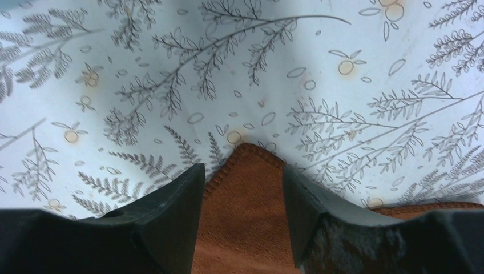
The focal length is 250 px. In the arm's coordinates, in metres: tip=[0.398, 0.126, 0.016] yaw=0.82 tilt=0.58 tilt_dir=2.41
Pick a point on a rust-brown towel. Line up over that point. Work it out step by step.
Rust-brown towel: pixel (242, 241)
Spot straight below the gripper: (243, 160)
Offset right in the picture ≈ -0.001 m
Offset up in the picture ≈ -0.062 m
Picture right, in the arm's axes = (cos(yaw), sin(yaw)) = (cos(0.82), sin(0.82)) = (0.682, 0.731)
Picture up, in the arm's axes = (-sin(yaw), cos(yaw)) = (-0.731, 0.682)
Move = offset right × picture right + offset up × picture up = -0.001 × (0.682, 0.731) + (-0.062) × (-0.731, 0.682) = (0.045, -0.043) m
Goal = tip + move = (0.398, 0.126) + (0.045, -0.043) = (0.443, 0.083) m
Length of the move = √(0.045² + (-0.043)²) = 0.062 m
Already lined up (within 0.02 m)? 0.062 ≥ 0.02, so no
